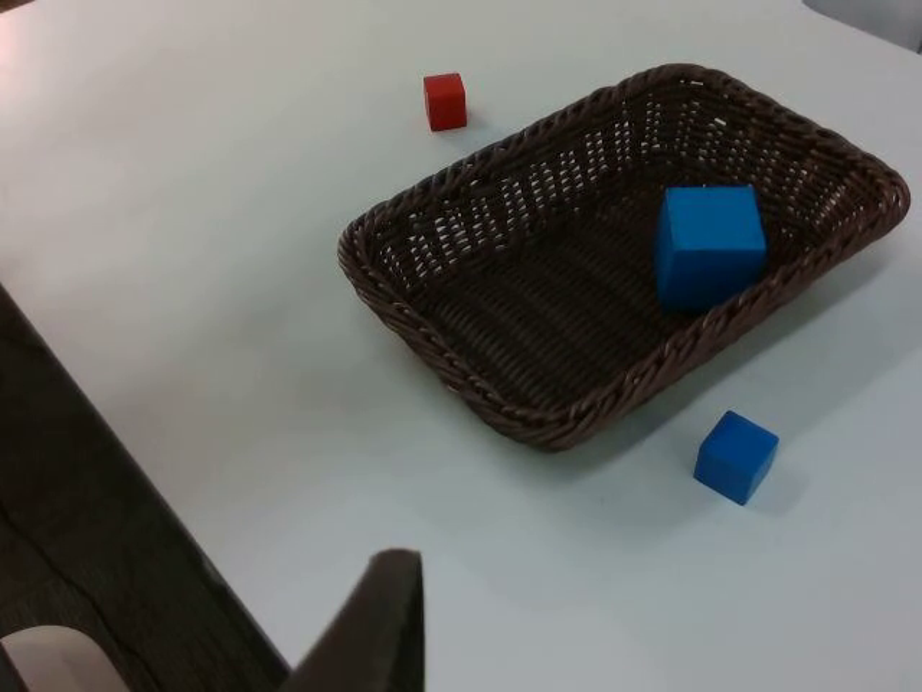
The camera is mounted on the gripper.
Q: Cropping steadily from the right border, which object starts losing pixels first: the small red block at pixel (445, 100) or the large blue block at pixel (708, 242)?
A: the large blue block
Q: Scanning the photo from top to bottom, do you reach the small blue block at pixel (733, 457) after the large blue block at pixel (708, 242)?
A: yes
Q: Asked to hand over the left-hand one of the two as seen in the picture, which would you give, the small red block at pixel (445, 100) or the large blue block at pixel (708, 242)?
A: the small red block
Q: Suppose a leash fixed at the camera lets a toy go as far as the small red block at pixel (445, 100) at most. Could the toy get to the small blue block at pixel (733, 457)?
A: yes
